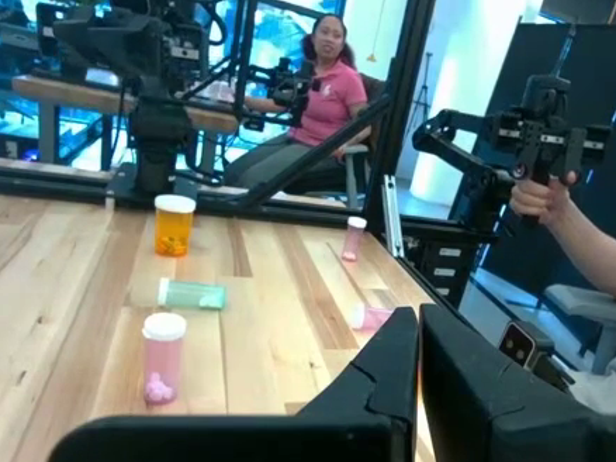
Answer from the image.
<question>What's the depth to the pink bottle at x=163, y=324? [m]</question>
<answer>Approximately 0.316 m.</answer>
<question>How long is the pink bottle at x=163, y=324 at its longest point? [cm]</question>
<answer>Somewhere around 6.7 cm.</answer>
